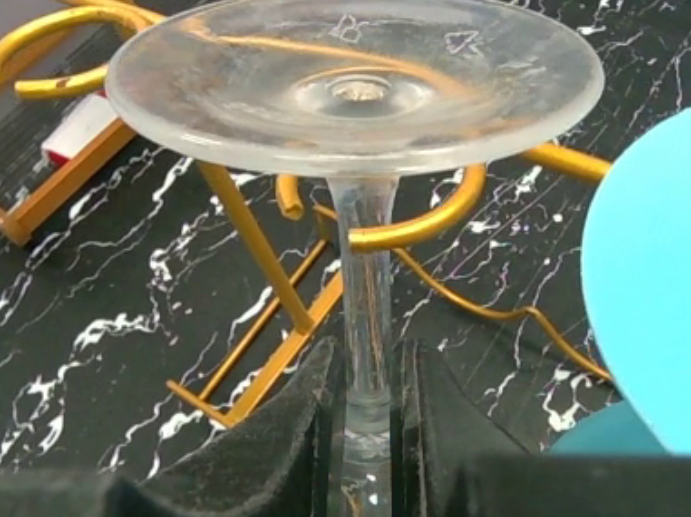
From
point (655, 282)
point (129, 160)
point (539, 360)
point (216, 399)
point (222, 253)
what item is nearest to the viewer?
point (655, 282)

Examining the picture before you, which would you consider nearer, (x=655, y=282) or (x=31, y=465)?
(x=655, y=282)

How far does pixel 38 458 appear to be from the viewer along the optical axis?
0.498 metres

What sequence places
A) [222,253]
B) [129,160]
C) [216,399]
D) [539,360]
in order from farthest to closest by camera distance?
[129,160], [222,253], [216,399], [539,360]

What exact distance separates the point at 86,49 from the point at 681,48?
1.780 ft

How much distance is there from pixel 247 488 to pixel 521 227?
446 mm

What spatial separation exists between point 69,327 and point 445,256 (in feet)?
0.929

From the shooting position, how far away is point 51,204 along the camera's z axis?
593mm

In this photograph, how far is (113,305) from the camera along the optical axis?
21.60 inches

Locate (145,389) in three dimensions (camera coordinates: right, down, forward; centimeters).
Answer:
(-13.6, 9.0, 50.4)

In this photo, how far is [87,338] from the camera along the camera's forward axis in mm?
539

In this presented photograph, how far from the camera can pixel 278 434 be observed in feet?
0.299

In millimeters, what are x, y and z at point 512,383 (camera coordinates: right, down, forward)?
(105, 78, 439)

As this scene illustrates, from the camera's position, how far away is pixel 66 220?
1.989ft

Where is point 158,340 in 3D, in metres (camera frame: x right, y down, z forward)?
(-0.132, 0.058, 0.523)

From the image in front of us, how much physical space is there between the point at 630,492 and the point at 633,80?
0.568 metres

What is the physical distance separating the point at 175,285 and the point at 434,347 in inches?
8.02

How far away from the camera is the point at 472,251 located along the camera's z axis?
495 mm

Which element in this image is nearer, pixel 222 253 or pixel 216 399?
pixel 216 399

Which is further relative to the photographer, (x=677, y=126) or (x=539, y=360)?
(x=539, y=360)

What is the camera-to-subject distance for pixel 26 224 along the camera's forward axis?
0.584 m

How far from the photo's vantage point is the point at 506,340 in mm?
455
